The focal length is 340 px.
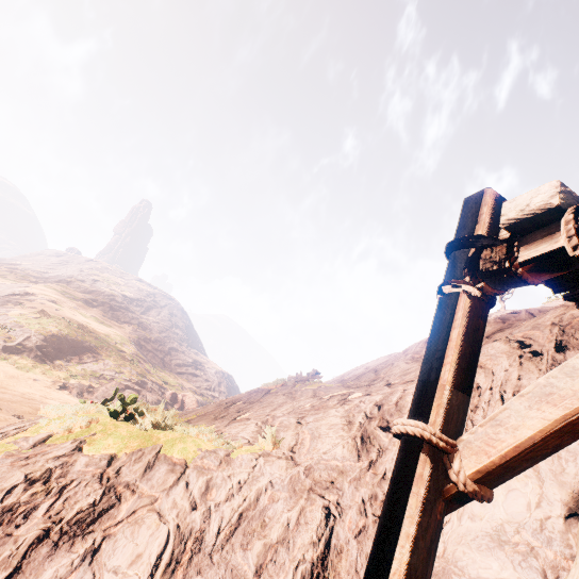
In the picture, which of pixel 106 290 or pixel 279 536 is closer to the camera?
pixel 279 536

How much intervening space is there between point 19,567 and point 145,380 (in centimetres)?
3855

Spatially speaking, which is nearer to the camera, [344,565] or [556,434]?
[556,434]

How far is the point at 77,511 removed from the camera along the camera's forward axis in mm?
3275

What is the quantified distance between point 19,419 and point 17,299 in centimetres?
3188

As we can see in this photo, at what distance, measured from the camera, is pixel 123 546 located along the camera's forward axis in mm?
3139

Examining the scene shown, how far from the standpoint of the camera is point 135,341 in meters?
53.3

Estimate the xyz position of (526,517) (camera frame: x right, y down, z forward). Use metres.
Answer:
(1.93, 1.87, 2.81)

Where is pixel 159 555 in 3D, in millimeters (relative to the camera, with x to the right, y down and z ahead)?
(-1272, 2587, 3190)

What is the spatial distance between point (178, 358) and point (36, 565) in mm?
61904

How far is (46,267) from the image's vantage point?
68.5 metres

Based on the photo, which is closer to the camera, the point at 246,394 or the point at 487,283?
the point at 487,283

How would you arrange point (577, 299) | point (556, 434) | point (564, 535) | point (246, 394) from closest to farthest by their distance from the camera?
1. point (556, 434)
2. point (577, 299)
3. point (564, 535)
4. point (246, 394)

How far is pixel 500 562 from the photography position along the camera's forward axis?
2.62m

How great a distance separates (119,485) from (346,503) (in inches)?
106

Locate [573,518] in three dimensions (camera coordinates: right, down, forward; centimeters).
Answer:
(228, 186, 279)

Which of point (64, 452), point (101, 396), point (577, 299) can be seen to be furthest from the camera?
point (101, 396)

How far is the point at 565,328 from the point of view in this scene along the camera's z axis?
5.34 m

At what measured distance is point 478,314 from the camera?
205 centimetres

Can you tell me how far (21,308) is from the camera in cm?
3637

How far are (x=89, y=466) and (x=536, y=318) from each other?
7.35 meters

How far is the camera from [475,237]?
2.13m

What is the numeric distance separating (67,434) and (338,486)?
3598 millimetres
